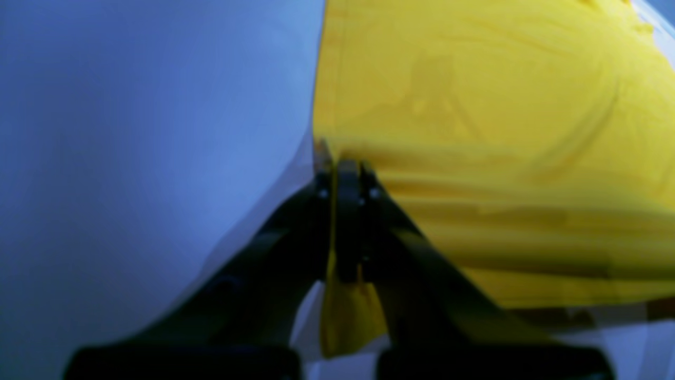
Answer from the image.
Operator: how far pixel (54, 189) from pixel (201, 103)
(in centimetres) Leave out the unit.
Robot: 10.7
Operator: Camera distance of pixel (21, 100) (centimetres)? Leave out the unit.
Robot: 18.6
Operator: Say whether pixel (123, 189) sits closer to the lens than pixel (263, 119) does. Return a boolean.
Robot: true
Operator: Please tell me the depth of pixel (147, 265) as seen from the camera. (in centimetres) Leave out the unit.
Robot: 17.3
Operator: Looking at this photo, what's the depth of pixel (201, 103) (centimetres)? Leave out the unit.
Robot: 22.0
